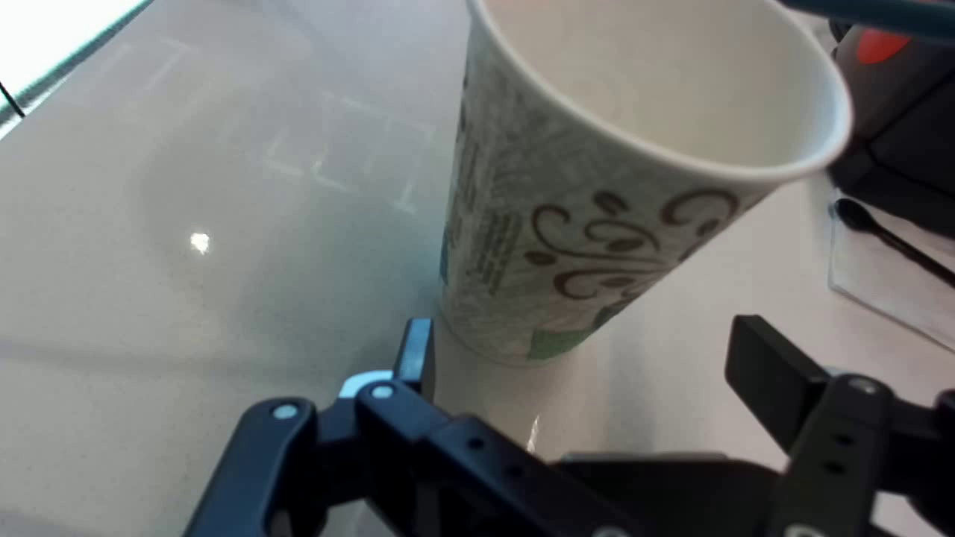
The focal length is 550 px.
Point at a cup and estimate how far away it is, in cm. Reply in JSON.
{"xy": [721, 118], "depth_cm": 13.8}
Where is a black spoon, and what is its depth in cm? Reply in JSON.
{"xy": [853, 213], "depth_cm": 28.6}
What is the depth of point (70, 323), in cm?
16.6
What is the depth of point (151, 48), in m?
0.237
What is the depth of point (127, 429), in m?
0.154
